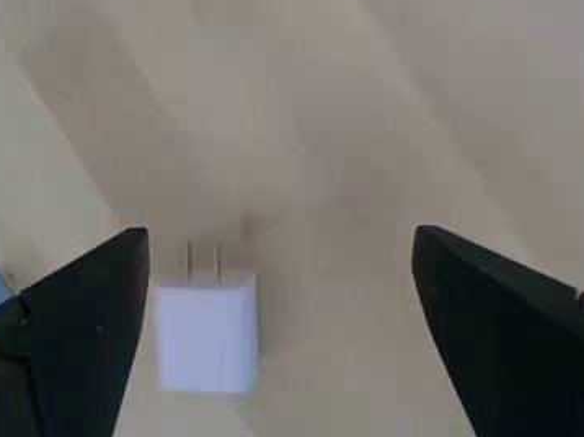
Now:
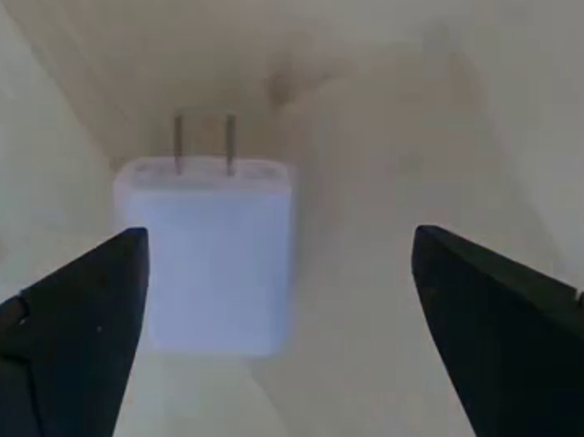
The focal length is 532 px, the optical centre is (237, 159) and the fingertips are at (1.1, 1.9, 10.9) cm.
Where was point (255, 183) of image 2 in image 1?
[235, 283]
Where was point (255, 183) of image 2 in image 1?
[235, 283]
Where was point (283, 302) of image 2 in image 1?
[255, 359]
